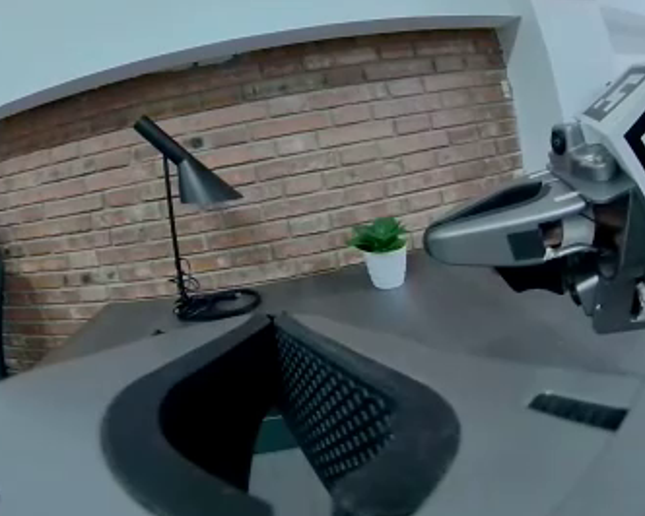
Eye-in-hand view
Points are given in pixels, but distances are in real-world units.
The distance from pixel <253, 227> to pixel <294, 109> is thirty-seven centimetres.
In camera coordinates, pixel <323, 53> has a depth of seventy-three centimetres.
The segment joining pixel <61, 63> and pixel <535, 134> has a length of one hundred fifty centimetres.
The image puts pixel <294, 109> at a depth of seventy-six centimetres.
